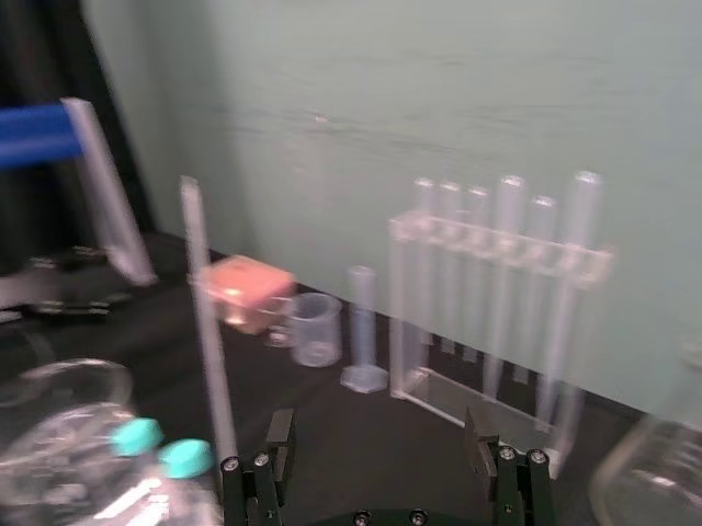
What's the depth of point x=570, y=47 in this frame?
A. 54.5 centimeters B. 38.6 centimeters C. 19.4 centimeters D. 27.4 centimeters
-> A
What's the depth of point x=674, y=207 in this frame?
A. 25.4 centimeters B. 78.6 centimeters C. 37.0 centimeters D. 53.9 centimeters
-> D
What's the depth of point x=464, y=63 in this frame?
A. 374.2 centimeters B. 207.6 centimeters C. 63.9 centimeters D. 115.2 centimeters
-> C
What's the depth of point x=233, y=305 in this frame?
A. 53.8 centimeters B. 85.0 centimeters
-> A
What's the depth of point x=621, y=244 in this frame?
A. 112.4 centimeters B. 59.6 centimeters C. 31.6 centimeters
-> B
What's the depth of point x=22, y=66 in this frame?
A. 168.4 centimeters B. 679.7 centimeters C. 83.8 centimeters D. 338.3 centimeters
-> C
